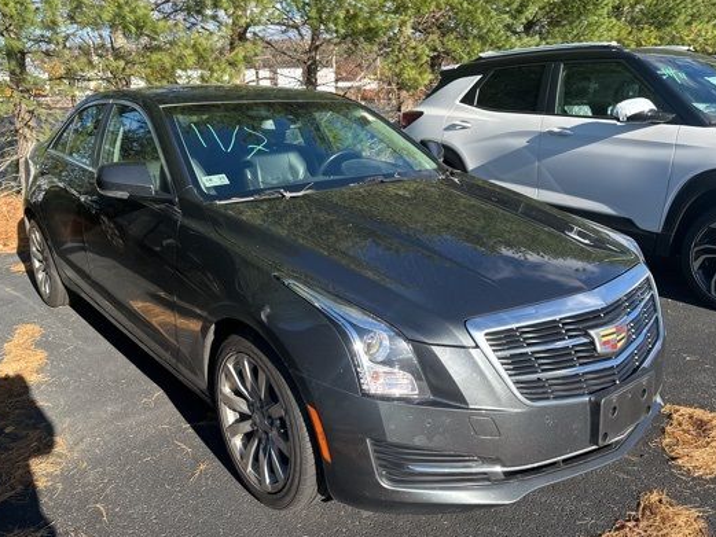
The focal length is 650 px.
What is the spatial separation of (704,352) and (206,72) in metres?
6.00

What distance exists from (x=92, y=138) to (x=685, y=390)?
3.97 metres

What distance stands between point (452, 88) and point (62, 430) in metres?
4.87

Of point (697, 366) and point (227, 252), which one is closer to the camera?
point (227, 252)

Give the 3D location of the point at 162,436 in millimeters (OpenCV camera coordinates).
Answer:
(-1001, 860, 3304)

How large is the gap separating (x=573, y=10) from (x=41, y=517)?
419 inches

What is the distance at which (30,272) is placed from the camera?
19.8 feet

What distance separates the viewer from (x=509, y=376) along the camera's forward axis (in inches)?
86.3

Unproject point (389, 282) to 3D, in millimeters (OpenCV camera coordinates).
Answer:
(116, 51, 2380)

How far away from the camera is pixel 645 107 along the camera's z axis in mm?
4823

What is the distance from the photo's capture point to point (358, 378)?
2.17m

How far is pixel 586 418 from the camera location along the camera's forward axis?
229 centimetres

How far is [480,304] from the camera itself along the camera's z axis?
2.27m

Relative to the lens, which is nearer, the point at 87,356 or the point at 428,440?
the point at 428,440

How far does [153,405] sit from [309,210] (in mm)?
1503

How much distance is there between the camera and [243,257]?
8.67 feet

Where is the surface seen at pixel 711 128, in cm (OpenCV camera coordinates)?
(252, -100, 464)

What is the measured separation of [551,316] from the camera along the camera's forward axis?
90.1 inches

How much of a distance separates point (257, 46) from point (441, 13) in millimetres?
3378

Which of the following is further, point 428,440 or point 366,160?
point 366,160

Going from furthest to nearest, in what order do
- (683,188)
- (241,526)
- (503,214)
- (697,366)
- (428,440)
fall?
(683,188) > (697,366) > (503,214) > (241,526) > (428,440)

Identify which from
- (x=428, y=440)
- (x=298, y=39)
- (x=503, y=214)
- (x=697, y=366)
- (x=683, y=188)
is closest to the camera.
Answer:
(x=428, y=440)

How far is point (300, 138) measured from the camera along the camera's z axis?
144 inches
